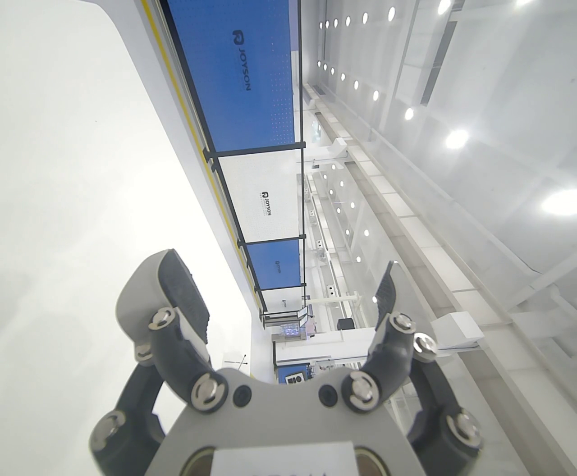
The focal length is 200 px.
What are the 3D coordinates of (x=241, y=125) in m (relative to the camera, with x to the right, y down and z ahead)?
(-0.304, -0.897, 1.590)

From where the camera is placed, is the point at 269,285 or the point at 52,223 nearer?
the point at 52,223

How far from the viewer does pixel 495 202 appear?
2.368 m

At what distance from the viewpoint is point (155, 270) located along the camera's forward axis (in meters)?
0.087

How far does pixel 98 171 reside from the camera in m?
0.218

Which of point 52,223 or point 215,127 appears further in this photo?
point 215,127

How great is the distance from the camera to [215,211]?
1.844 m

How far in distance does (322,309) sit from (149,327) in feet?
15.545

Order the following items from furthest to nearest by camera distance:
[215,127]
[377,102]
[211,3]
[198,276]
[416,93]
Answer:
[377,102]
[416,93]
[215,127]
[211,3]
[198,276]

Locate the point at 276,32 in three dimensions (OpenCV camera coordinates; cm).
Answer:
(-2.3, -129.7, 125.9)

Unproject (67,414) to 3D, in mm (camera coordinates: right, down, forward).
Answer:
(-189, 156, 178)

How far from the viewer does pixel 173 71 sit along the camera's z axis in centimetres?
138.8

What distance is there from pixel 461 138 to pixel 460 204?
87.9cm

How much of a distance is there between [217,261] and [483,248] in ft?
11.203

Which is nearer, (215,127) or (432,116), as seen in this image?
(215,127)

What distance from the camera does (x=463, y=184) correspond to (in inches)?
106.50

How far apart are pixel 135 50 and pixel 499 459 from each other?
194.79 inches

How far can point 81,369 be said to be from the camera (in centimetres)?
19.1

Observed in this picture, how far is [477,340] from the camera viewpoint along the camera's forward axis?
7.815 feet

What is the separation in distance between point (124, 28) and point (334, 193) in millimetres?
5221

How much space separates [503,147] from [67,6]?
3464 mm

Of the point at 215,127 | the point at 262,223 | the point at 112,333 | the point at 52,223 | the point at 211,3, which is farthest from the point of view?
the point at 262,223

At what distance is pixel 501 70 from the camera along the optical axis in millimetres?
2156
